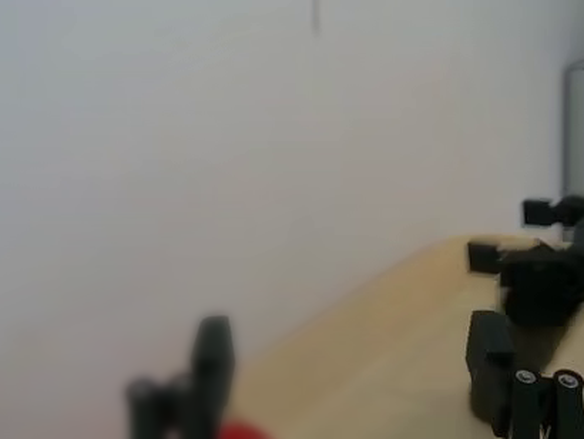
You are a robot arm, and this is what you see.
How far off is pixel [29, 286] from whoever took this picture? Roughly 12.2 inches from the viewpoint.
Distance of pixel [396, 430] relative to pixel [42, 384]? Roughly 10.2 inches.
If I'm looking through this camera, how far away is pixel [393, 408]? 17.9 inches or so.
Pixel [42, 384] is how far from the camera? About 12.6 inches.
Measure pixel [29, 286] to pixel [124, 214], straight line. 2.6 inches
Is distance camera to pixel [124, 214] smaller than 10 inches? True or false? false
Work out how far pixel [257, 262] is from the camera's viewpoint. It's roughly 16.7 inches from the lens.
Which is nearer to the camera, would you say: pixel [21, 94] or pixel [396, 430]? Pixel [21, 94] is nearer.
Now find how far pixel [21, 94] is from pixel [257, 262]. Just about 7.6 inches.
